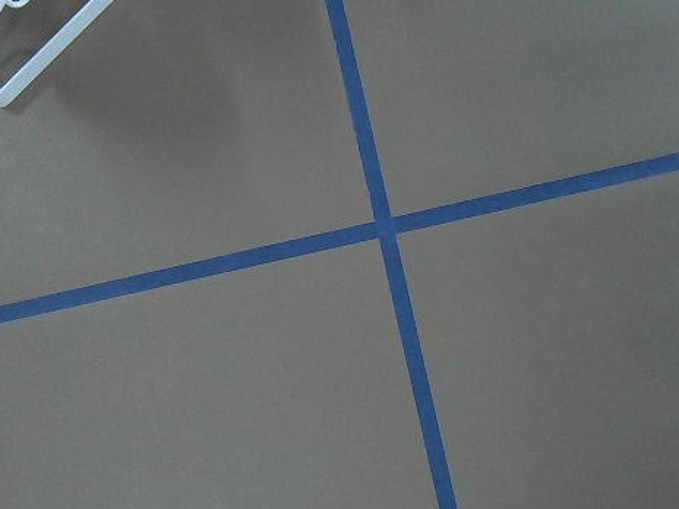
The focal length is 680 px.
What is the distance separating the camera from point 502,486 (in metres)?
0.379

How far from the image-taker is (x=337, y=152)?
1.300ft

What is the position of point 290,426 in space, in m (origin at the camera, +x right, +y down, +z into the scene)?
(-0.028, 0.099, 0.388)

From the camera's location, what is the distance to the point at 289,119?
15.72 inches

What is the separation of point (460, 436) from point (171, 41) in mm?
284

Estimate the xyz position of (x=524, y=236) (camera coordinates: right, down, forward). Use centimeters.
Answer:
(10.6, -1.0, 38.7)

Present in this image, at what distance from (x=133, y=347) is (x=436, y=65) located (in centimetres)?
24.0

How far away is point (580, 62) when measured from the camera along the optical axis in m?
0.391

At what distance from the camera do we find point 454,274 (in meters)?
0.388

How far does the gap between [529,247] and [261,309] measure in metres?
0.157

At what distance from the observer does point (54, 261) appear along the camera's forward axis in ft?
1.321

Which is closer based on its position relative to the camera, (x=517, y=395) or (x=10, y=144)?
(x=517, y=395)

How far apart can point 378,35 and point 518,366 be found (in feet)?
0.678

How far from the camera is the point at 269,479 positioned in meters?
0.387

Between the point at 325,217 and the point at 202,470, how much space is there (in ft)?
0.532

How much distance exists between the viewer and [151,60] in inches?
16.02

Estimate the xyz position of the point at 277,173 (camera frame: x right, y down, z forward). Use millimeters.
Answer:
(-36, -47, 398)

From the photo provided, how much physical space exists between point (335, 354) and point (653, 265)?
0.187 meters

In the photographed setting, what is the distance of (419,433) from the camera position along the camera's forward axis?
38.3 cm
